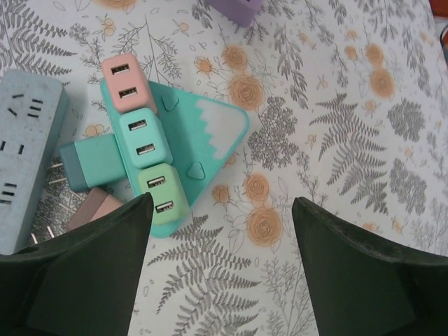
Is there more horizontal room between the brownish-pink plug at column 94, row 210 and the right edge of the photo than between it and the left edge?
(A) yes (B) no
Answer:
A
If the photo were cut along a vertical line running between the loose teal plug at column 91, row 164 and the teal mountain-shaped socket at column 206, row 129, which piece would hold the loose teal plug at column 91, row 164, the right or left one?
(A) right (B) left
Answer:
B
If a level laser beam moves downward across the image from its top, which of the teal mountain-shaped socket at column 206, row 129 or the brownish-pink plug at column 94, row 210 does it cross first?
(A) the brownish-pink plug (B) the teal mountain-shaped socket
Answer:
B
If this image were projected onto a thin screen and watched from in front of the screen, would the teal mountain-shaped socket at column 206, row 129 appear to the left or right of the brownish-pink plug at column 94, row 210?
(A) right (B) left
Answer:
A
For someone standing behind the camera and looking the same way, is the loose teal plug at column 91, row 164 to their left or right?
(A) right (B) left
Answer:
B
